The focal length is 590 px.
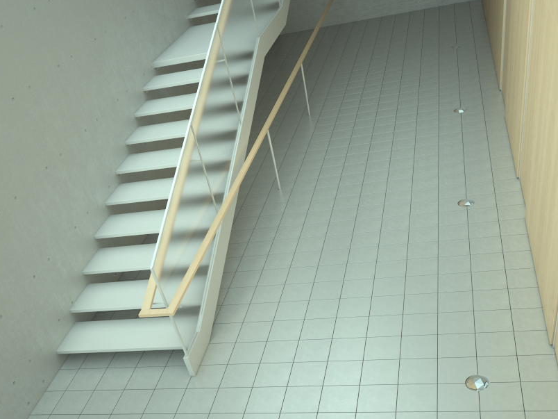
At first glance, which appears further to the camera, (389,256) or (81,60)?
(81,60)

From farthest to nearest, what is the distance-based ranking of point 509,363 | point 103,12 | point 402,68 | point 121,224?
1. point 402,68
2. point 103,12
3. point 121,224
4. point 509,363

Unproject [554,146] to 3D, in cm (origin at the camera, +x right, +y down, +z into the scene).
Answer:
(216, -47, 497)

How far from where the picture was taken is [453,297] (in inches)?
223

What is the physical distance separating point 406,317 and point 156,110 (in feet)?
14.7

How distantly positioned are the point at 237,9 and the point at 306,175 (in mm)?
2149

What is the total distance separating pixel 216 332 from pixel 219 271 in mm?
692

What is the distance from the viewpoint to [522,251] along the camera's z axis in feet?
20.1

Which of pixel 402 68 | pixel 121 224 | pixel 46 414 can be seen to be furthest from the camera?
pixel 402 68

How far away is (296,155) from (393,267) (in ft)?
11.9

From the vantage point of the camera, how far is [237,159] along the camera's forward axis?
7329 millimetres

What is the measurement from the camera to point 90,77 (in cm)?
754

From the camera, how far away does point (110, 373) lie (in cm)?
569

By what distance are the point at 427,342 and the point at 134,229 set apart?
355 centimetres

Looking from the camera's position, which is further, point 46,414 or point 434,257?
point 434,257

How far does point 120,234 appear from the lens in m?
6.91

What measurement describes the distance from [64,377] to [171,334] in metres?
1.18

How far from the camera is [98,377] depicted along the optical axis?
5668mm

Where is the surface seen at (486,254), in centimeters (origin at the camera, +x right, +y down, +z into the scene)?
(214, 45, 620)

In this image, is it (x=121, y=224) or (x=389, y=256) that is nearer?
(x=389, y=256)

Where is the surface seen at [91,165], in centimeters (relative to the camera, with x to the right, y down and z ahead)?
(-212, -46, 723)

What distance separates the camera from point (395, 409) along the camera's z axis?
4494mm

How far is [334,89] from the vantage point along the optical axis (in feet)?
39.0
